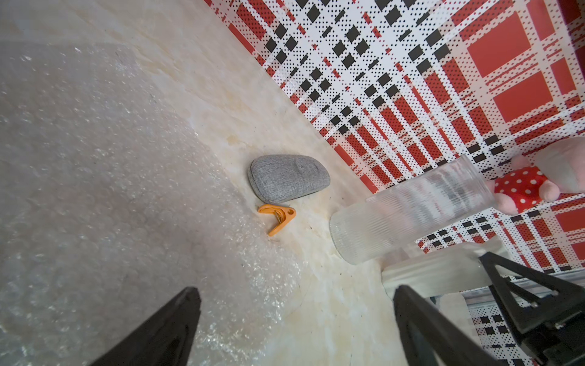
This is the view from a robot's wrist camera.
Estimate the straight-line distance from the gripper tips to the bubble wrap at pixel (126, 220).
Around 14.0 cm.
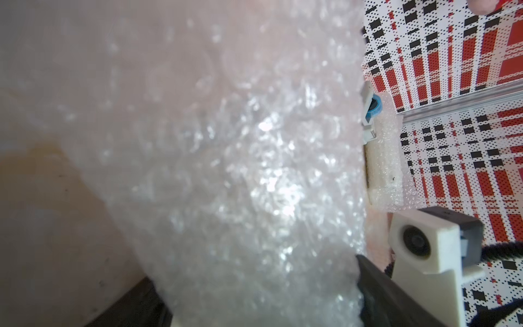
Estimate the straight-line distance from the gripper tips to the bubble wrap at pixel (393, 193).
Around 40.8 cm.
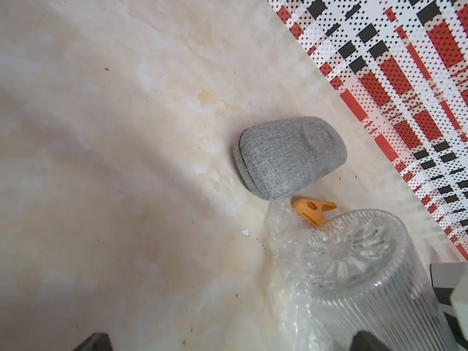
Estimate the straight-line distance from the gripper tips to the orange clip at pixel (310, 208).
Around 17.2 cm.
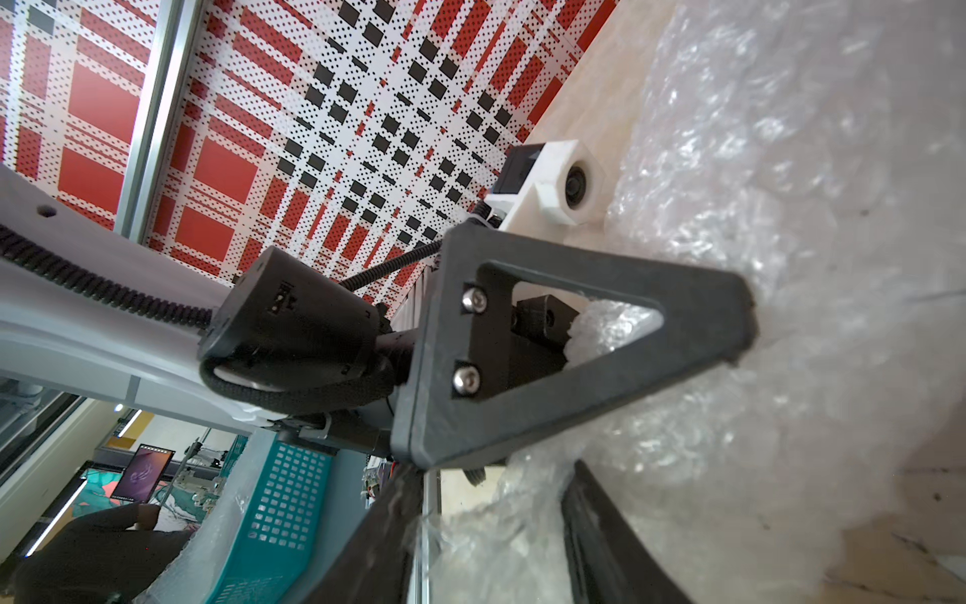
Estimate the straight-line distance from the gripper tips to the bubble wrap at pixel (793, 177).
Around 10.0 cm.
